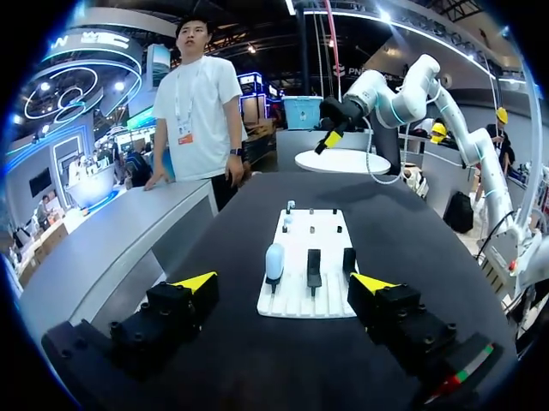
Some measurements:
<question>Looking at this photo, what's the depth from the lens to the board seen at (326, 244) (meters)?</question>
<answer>It's about 0.343 m away.</answer>
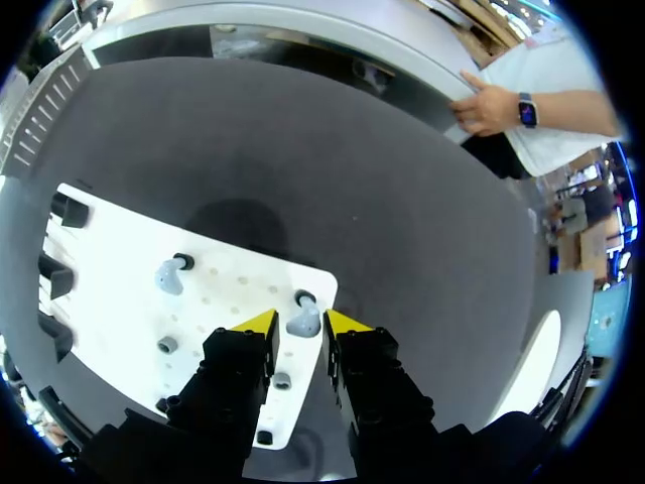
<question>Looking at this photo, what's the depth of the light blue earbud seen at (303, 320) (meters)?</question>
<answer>It's about 0.096 m away.</answer>
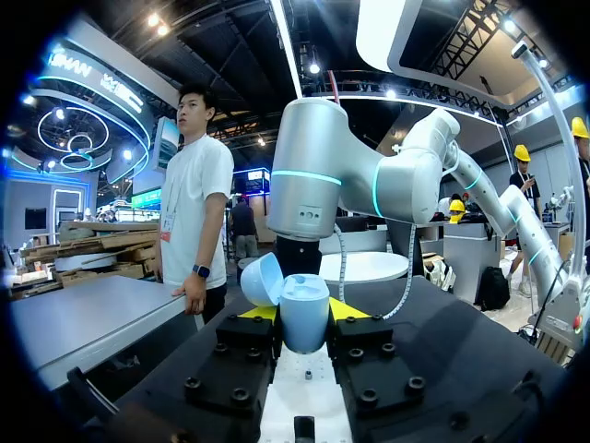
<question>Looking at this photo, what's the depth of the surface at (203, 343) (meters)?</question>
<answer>It's about 0.308 m away.</answer>
